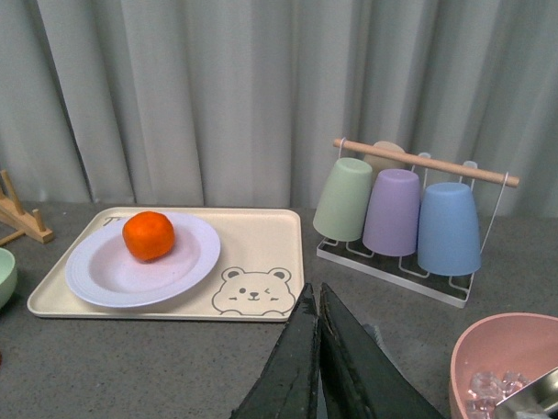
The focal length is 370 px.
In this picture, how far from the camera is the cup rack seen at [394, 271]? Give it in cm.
The depth is 55.3 cm.
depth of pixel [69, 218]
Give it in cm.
Approximately 70.1 cm.
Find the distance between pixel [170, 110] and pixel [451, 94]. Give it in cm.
It comes to 48.6 cm.
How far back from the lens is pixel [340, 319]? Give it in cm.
It's about 8.5 cm away.
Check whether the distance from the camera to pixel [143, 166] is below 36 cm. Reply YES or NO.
NO
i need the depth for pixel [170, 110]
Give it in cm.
Approximately 62.4 cm.
